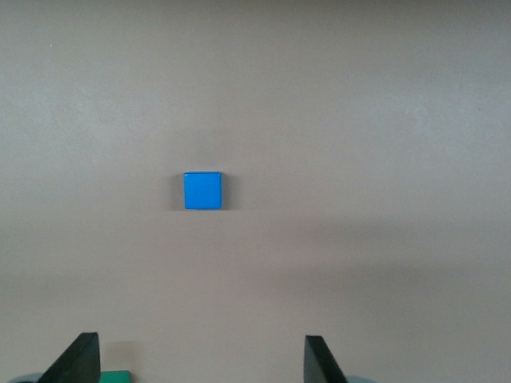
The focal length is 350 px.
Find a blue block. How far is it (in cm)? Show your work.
Position in the image: (203, 186)
Endpoints: (184, 191), (221, 191)
Size in pixels = 221 − 184 = 37 px
True size ≈ 5.0 cm
Depth = focal length × true size ÷ size in pixels = 350 × 5.0 ÷ 37 = 47.3 cm
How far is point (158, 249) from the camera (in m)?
0.540
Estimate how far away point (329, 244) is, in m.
0.540
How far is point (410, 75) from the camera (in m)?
0.498
